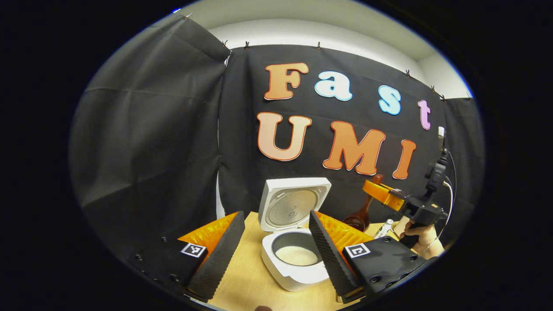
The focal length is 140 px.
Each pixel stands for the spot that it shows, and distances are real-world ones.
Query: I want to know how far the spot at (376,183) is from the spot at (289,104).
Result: 0.721 m
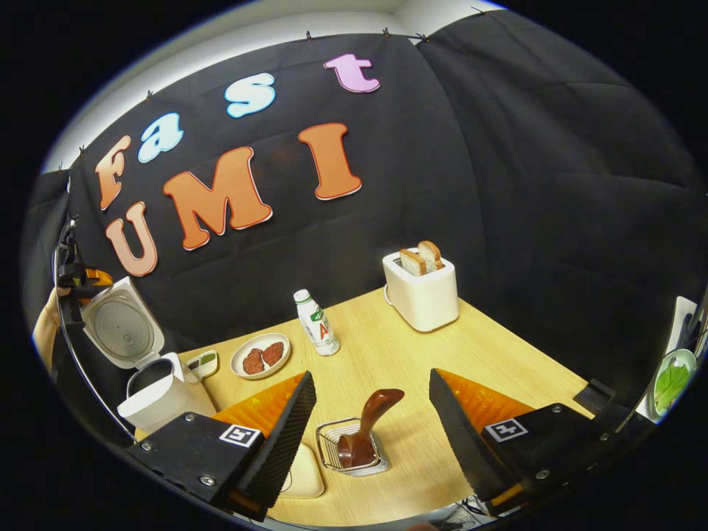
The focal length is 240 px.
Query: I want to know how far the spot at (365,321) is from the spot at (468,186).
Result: 0.763 m
